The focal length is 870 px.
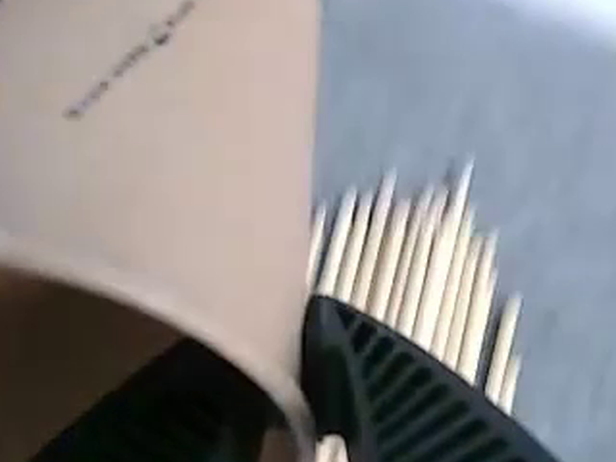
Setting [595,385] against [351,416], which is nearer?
[351,416]

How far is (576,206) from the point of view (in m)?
0.36

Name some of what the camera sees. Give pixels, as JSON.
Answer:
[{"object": "paper cup", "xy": [118, 124]}]

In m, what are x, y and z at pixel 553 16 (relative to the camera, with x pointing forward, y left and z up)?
(0.407, -0.119, 0.104)

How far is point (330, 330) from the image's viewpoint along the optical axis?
121mm

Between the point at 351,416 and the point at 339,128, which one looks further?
the point at 339,128

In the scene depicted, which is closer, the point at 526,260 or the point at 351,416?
the point at 351,416

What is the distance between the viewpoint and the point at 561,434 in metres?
0.32

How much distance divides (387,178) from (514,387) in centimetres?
9.4

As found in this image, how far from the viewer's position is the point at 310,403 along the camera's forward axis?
12.0 centimetres

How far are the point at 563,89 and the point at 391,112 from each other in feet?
0.29

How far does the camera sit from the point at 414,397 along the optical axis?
10.7cm

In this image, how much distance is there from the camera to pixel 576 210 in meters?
0.36

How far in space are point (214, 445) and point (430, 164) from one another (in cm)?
27.0

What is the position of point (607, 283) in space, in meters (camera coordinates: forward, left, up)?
(0.353, -0.123, -0.022)

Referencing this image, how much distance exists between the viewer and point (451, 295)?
1.085ft

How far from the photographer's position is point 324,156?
13.76 inches
